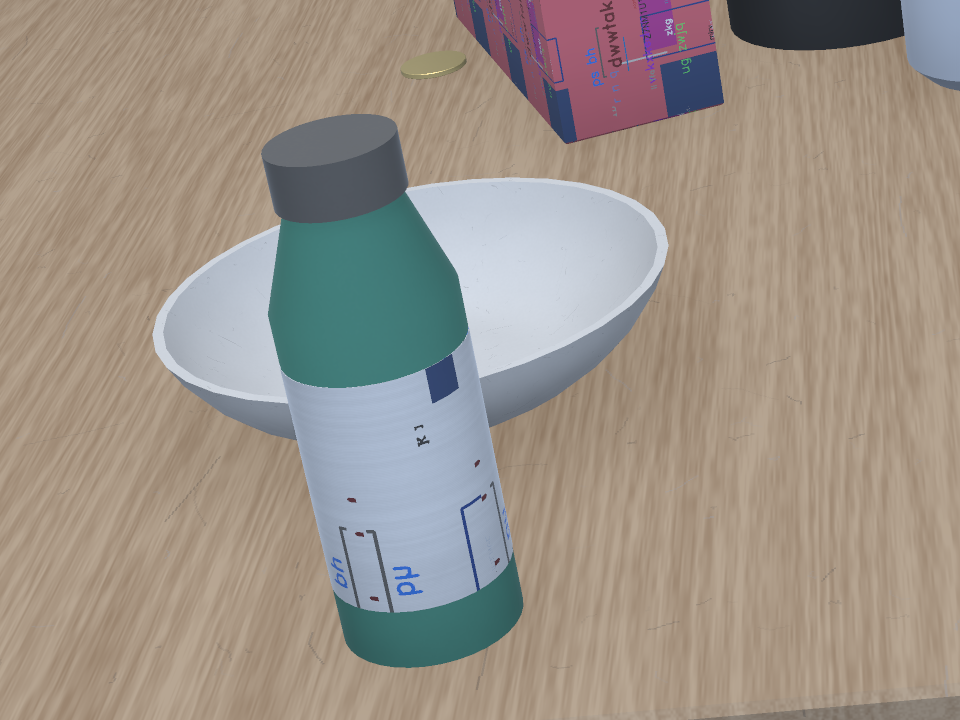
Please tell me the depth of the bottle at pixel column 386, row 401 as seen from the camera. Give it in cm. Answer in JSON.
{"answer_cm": 55.2}
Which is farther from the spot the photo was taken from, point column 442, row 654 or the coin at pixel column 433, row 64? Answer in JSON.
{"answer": "coin at pixel column 433, row 64"}
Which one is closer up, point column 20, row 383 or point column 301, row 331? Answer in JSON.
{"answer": "point column 301, row 331"}
